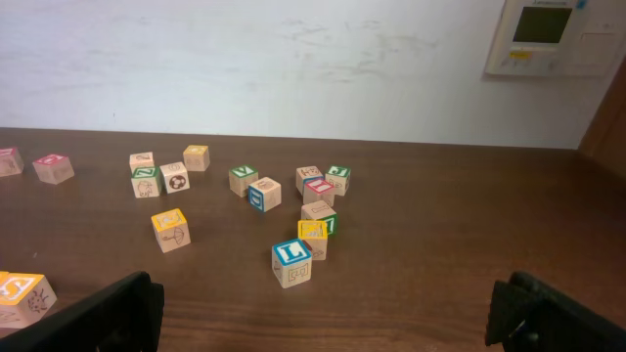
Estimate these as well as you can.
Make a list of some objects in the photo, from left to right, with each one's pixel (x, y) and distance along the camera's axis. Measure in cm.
1. wooden alphabet block: [24, 298]; 25.0 cm
2. wooden alphabet block: [55, 169]; 43.9 cm
3. wooden alphabet block: [146, 159]; 45.4 cm
4. wooden alphabet block: [147, 182]; 41.6 cm
5. wooden alphabet block: [171, 230]; 33.2 cm
6. wooden alphabet block: [175, 175]; 42.8 cm
7. wooden alphabet block: [196, 157]; 48.4 cm
8. wooden alphabet block: [240, 178]; 42.6 cm
9. wooden alphabet block: [265, 194]; 39.5 cm
10. wooden alphabet block: [291, 261]; 29.4 cm
11. wooden alphabet block: [304, 175]; 43.7 cm
12. wooden alphabet block: [313, 233]; 33.0 cm
13. wooden alphabet block: [316, 190]; 40.3 cm
14. wooden alphabet block: [320, 209]; 36.8 cm
15. wooden alphabet block: [338, 177]; 43.5 cm
16. white wall control panel: [533, 37]; 52.7 cm

